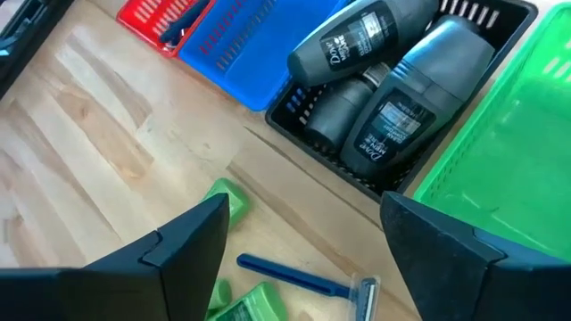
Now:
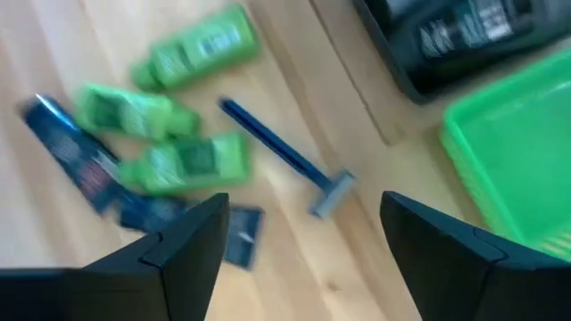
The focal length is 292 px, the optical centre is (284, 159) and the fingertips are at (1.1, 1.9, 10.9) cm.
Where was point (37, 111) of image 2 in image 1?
out of view
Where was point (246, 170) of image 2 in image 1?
[281, 316]
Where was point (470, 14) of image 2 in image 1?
[387, 124]
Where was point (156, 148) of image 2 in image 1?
out of view
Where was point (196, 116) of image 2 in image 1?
[226, 283]
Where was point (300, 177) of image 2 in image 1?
[330, 299]
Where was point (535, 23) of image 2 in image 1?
[434, 112]
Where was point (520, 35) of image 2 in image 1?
[428, 123]
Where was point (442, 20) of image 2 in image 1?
[371, 134]
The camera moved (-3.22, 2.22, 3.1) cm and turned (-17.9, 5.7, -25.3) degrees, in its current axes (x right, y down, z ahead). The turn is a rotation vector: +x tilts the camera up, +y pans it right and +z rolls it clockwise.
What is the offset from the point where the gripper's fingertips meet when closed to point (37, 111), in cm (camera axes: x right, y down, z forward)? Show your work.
Same point in image 1: out of view, so can't triangulate
Depth by eye ≈ 22.9 cm
Right of the camera ≈ -19.7 cm
Down from the camera ≈ -3.9 cm
Offset = (right, down, depth) − fingertips = (-19.7, -3.9, 22.9) − (1.1, 1.9, 10.9) = (-20.8, -5.8, 12.0) cm
If I closed now, would that point be between the fingertips? no
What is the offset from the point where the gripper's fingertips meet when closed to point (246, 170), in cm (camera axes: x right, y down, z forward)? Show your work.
Same point in image 1: (281, 316)
Lens distortion: small
With the camera's turn undone = (281, 316) rotated by (17.9, -5.7, 25.3) degrees = (212, 196)
Disparity in x = 212 − 246 = -34 px
Pixels from centre = 212 − 284 = -72 px
Depth = (focal length × move right − pixels from centre × move ahead) / disparity = (292 × (-3.22) − (-72) × 3.1) / (-34) = (-940.24 − (-223.2)) / (-34) = -717.04 / (-34) = 21.1 cm
Right of the camera = (x − centre x) × depth / focal length = (246 − 284) × 21.1 / 292 = -2.7 cm
Down from the camera = (y − centre y) × depth / focal length = (170 − 159) × 21.1 / 292 = 0.8 cm
Offset = (right, down, depth) − fingertips = (-2.7, 0.8, 21.1) − (1.1, 1.9, 10.9) = (-3.8, -1.1, 10.2) cm
If I closed now, would that point be between the fingertips? no
